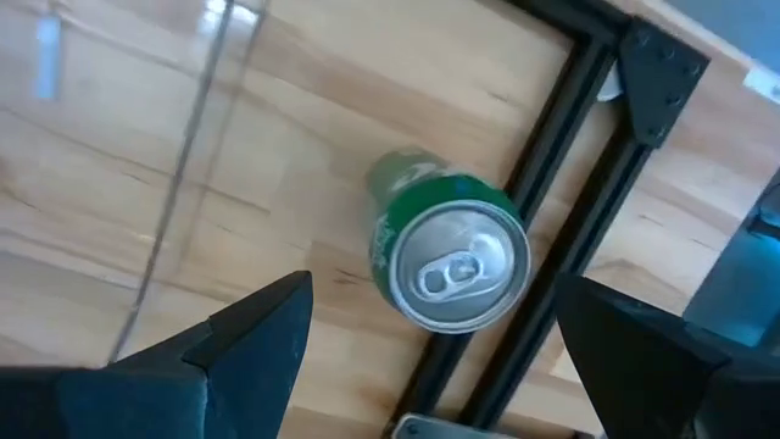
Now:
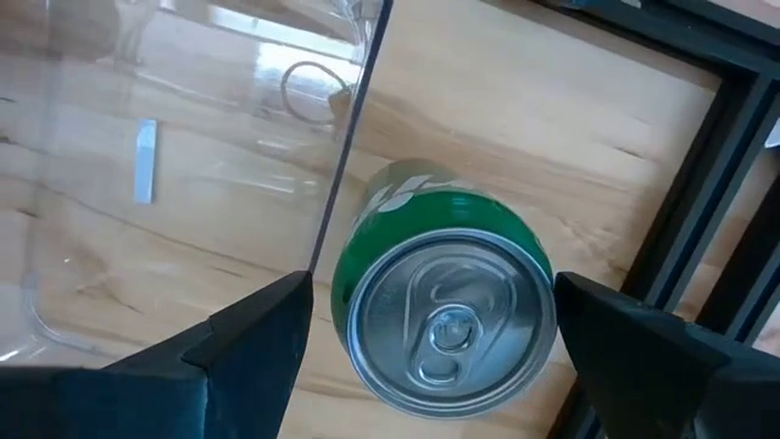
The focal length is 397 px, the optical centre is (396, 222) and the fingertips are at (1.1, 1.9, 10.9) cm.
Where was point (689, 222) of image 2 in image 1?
[536, 162]
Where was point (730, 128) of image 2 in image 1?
[573, 83]
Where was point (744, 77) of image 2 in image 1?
[583, 39]
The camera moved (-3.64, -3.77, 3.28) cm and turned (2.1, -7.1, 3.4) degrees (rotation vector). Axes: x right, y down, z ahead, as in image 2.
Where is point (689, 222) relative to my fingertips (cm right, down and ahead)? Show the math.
In image 1: (536, 162)
Lens distortion: small
With the camera's turn undone = (536, 162) rotated by (-2.1, 7.1, -3.4) degrees = (590, 164)
Parallax in x = 590 - 689 = -99 px
Pixels from centre = 590 - 396 = 194 px
Depth = (focal length * move right - pixels from centre * move ahead) / parallax = (397 * (-3.64) - 194 * 3.28) / (-99) = (-1445.08 - 636.32) / (-99) = -2081.4 / (-99) = 21.0 cm
Right of the camera ≈ 15.7 cm
Down from the camera ≈ 0.0 cm
Offset = (right, down, depth) - fingertips = (15.7, 0.0, 21.0) - (1.1, 1.9, 10.9) = (14.6, -1.9, 10.1) cm
Between the fingers? no
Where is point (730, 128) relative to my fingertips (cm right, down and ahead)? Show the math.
In image 1: (573, 83)
Lens distortion: small
With the camera's turn undone = (573, 83) rotated by (-2.1, 7.1, -3.4) degrees = (624, 79)
Parallax in x = 624 - 730 = -106 px
Pixels from centre = 624 - 396 = 228 px
Depth = (focal length * move right - pixels from centre * move ahead) / parallax = (397 * (-3.64) - 228 * 3.28) / (-106) = (-1445.08 - 747.84) / (-106) = -2192.92 / (-106) = 20.7 cm
Right of the camera ≈ 17.7 cm
Down from the camera ≈ -5.0 cm
Offset = (right, down, depth) - fingertips = (17.7, -5.0, 20.7) - (1.1, 1.9, 10.9) = (16.6, -6.9, 9.8) cm
Between the fingers? no
